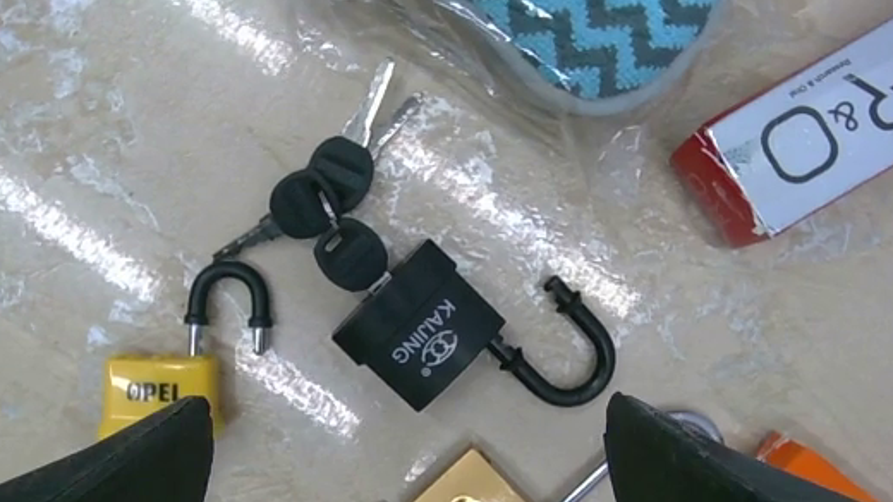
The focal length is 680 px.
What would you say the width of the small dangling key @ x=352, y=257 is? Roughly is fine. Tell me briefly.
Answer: To grasp the small dangling key @ x=352, y=257, the gripper must open about 3 centimeters.
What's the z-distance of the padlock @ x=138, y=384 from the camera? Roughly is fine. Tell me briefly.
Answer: The distance from the camera to the padlock @ x=138, y=384 is 27 centimeters.
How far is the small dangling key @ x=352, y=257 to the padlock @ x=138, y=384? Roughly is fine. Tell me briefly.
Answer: The 3D distance between the small dangling key @ x=352, y=257 and the padlock @ x=138, y=384 comes to 10 centimeters.
